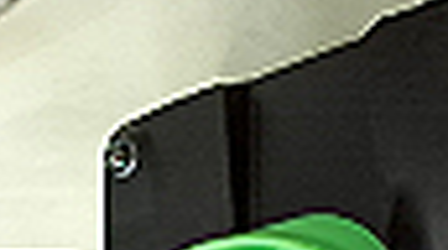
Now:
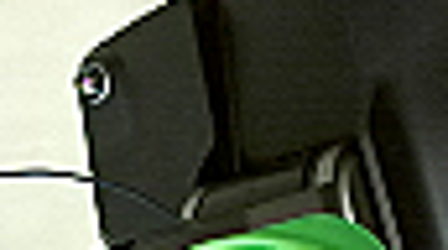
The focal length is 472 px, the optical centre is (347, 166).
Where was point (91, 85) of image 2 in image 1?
[118, 159]
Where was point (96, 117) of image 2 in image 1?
[117, 191]
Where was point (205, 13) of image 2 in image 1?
[237, 102]
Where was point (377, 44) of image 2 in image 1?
[403, 154]
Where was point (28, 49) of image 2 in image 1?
[61, 108]
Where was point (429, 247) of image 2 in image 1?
out of view
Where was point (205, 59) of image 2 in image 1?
[233, 147]
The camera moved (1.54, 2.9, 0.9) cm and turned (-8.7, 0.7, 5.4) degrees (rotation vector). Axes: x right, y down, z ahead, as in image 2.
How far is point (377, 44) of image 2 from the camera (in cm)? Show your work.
In image 1: (403, 154)
Lens distortion: small
With the camera's turn undone = (403, 154) rotated by (8.7, -0.7, -5.4) degrees = (393, 77)
Disparity in y = 77 − 44 = 33 px
Pixels from centre = 77 − 166 = -89 px
Depth = (focal length × move down − pixels from centre × move ahead) / disparity = (472 × 2.9 − (-89) × 0.9) / 33 = (1368.8 − (-80.1)) / 33 = 1448.9 / 33 = 43.9 cm
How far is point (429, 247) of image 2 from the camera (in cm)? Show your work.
In image 1: out of view, so can't triangulate
Depth by eye ≈ 41.4 cm
